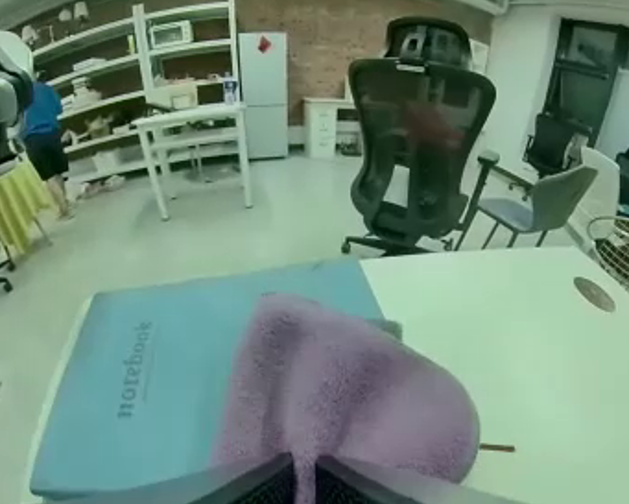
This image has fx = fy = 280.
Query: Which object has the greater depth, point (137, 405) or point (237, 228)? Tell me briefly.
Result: Point (237, 228), by depth.
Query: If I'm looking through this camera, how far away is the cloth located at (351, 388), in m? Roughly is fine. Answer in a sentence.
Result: It's roughly 0.11 meters from the lens.
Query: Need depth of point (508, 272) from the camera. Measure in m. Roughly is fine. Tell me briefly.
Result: Depth: 0.25 meters.
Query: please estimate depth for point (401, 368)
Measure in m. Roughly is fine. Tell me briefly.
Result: Depth: 0.12 meters.
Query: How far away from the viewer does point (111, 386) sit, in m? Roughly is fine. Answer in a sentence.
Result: I'd say 0.12 meters.
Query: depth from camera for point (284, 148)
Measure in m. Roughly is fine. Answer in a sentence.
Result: I'd estimate 3.56 meters.
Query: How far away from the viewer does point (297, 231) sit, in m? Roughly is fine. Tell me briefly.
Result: 1.97 meters from the camera.
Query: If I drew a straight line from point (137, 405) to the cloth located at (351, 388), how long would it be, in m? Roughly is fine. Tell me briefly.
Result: Just about 0.11 meters.
